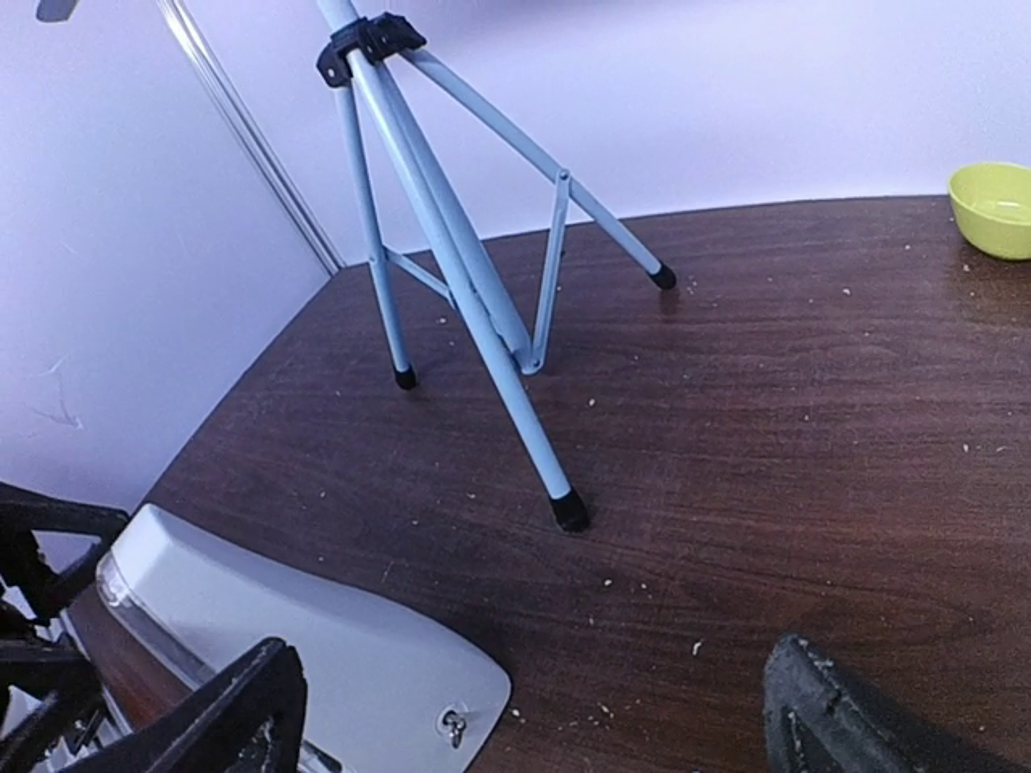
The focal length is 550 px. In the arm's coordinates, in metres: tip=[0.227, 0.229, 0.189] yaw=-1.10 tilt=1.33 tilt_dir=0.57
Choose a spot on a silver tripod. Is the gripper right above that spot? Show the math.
Silver tripod: at (351, 63)
Spot straight below the gripper: below the picture
Error right in the picture ≈ -0.055 m
Error up in the picture ≈ 0.277 m
Picture right, in the arm's axes = (cos(yaw), sin(yaw)) = (cos(-1.10), sin(-1.10)) = (0.454, -0.891)
Picture up, in the arm's axes = (-sin(yaw), cos(yaw)) = (0.891, 0.454)
Move = error right × picture right + error up × picture up = -0.055 × (0.454, -0.891) + 0.277 × (0.891, 0.454) = (0.222, 0.175) m
New position = tip + move = (0.227, 0.229) + (0.222, 0.175) = (0.449, 0.404) m
Length of the move = √(0.222² + 0.175²) = 0.283 m
Lined up (within 0.02 m)? 0.283 ≥ 0.02, so no
